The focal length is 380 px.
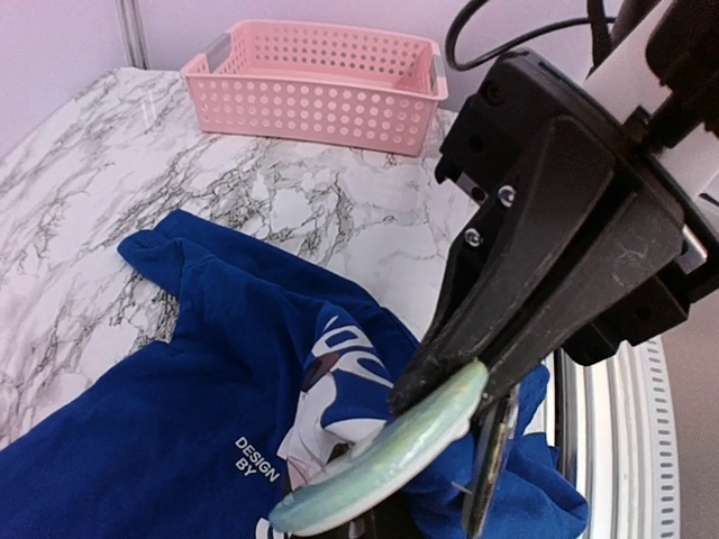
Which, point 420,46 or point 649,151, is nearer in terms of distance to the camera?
point 649,151

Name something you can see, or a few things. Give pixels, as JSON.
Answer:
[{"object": "white lettering", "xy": [351, 358]}]

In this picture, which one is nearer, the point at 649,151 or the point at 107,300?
the point at 649,151

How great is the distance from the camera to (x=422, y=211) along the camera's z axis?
37.3 centimetres

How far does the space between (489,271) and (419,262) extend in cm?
26.0

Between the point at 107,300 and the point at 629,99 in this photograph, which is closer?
the point at 629,99

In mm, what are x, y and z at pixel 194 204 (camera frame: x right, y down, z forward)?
(-158, -57, 349)

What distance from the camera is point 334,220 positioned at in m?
0.35

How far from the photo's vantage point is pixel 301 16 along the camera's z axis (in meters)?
0.51

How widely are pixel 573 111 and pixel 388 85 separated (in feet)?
1.66

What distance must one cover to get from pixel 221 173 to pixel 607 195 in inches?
14.57

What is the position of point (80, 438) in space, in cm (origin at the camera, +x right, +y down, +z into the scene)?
(-19.2, 12.2, 20.0)

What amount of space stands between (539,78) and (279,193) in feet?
1.01

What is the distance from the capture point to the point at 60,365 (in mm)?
233

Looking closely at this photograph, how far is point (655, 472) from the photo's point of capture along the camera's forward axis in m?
0.23

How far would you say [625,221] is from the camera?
0.07 m

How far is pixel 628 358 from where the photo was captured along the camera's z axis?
0.995 feet

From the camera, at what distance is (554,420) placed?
280mm
